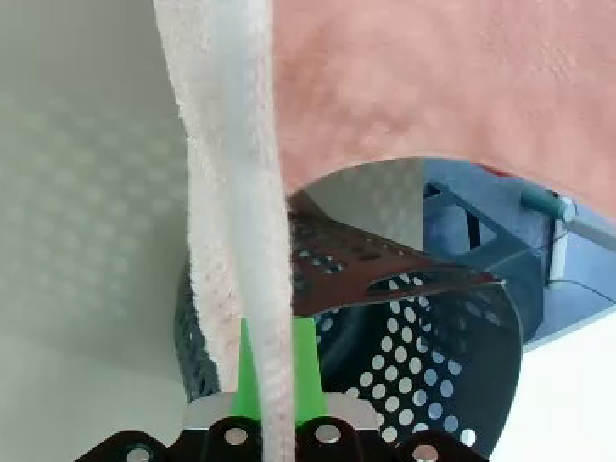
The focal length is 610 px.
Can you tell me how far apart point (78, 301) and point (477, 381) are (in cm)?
33.5

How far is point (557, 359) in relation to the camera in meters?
0.790

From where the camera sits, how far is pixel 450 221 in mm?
1655

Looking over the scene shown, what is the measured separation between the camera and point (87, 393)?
514 mm

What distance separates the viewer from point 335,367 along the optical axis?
597 mm

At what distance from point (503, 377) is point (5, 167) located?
0.419 m

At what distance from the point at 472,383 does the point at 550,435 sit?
476mm

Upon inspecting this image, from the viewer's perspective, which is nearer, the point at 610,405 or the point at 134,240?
the point at 134,240

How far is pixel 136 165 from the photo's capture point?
0.470 m

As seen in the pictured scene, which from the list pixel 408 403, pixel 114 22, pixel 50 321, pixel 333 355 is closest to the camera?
pixel 114 22

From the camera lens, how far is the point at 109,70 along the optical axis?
0.437 meters

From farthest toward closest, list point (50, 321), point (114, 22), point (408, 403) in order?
point (408, 403), point (50, 321), point (114, 22)

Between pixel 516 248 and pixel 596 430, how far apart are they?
55.5cm

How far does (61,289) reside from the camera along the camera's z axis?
47.5cm

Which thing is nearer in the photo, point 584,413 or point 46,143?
point 46,143

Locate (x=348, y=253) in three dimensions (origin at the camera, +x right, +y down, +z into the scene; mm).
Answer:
(26, 15, 391)

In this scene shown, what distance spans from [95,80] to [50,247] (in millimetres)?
138

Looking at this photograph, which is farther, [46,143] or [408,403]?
[408,403]

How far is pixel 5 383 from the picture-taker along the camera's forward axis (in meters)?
0.479

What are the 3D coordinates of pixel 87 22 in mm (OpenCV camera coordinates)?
(-163, -155, 418)

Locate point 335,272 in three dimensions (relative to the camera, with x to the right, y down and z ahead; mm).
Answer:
(16, 24, 357)

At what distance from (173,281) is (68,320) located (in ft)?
0.317

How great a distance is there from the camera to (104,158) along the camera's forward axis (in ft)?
1.499
